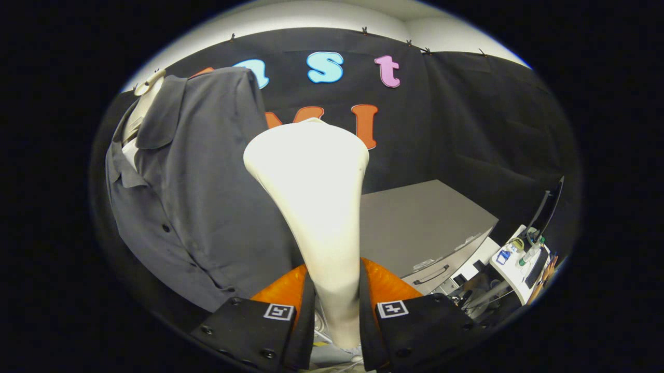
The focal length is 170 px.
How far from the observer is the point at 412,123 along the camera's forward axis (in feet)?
3.35

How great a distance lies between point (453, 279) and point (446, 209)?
24.76 inches

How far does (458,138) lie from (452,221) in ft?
3.11

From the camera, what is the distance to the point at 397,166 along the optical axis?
115.5 centimetres

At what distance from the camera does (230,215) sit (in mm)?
234

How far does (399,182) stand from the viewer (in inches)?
48.42

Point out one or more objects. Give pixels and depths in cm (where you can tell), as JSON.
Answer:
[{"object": "grey shirt", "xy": [202, 197]}, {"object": "grey table", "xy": [425, 217], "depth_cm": 42.4}, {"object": "pale dress form", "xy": [148, 96]}, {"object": "steamer", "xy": [316, 207], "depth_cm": 10.1}]

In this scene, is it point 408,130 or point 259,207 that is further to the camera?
point 408,130

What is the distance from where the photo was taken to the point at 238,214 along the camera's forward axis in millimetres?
238

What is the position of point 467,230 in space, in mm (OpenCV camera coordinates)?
(349, 115, 346)

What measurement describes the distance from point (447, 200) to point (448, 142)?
0.84 metres

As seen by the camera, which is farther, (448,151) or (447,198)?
(448,151)

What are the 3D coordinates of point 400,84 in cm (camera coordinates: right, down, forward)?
(42.8, -84.2, 86.0)

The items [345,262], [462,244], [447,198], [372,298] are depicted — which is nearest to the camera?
[372,298]

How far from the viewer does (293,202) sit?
0.10 metres

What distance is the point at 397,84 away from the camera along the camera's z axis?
85.5 cm

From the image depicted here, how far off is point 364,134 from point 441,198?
659mm

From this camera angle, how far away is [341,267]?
10.5 cm
